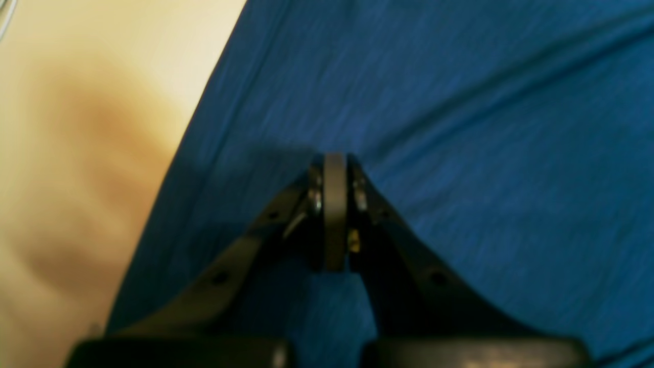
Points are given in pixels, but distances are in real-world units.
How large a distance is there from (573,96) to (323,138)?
11.4cm

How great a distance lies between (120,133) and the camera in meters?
0.14

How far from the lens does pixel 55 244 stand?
0.14m

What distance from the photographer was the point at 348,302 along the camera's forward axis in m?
0.13

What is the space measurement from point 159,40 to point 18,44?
0.09m

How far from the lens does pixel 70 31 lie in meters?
0.14

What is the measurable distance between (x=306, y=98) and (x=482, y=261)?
11.0cm

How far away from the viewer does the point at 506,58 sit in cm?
12.4

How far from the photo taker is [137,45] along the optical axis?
0.14 meters

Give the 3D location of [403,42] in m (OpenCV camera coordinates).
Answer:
(0.033, -0.067, 0.128)

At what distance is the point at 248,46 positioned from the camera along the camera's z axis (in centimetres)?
13.3

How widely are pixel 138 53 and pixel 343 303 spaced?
0.16m

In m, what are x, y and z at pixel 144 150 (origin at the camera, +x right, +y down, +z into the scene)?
(-0.092, -0.018, 0.136)

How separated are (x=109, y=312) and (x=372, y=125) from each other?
15.7 centimetres

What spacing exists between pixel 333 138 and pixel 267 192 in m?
0.04

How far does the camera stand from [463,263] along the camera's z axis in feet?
0.41

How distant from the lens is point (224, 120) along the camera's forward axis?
13.3cm

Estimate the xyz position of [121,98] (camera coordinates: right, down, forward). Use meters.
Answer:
(-0.106, -0.045, 0.139)
